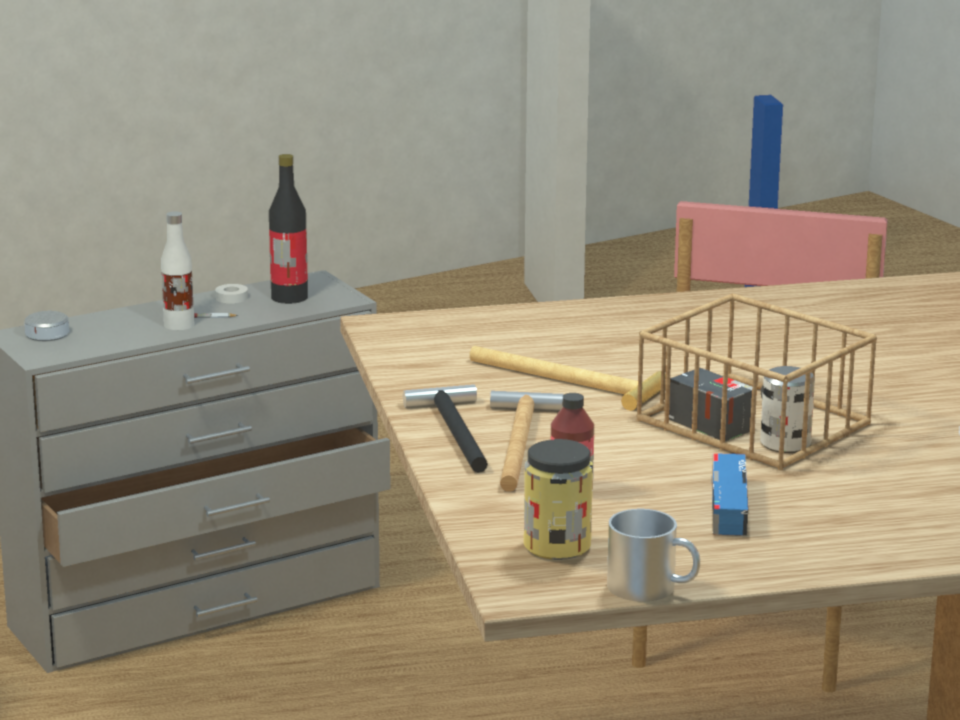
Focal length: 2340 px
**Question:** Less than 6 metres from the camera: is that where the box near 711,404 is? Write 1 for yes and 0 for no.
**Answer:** 1

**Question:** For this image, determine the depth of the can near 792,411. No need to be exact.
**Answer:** Roughly 3.4 metres

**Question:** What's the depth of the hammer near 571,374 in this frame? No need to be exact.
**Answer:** Roughly 3.6 metres

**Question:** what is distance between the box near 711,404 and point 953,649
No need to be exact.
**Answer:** Roughly 1.2 metres

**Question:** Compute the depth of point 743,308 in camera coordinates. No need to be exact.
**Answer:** Roughly 4.0 metres

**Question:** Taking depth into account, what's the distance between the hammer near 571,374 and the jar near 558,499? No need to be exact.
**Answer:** Roughly 0.6 metres

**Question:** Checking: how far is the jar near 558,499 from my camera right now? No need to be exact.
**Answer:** Roughly 3.0 metres

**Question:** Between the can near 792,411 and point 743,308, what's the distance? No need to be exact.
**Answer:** Roughly 0.6 metres

